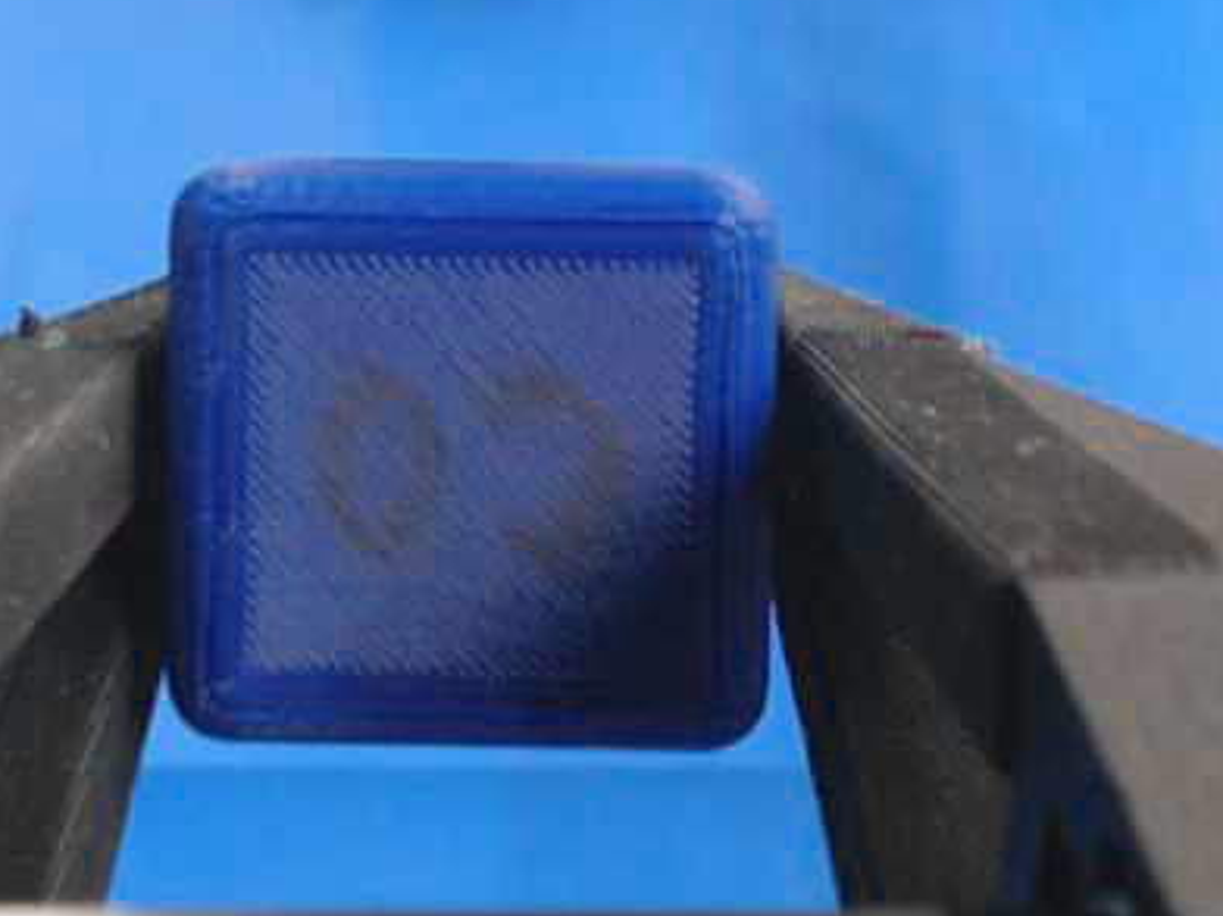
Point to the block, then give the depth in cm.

[470, 454], 14 cm

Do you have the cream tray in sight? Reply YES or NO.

NO

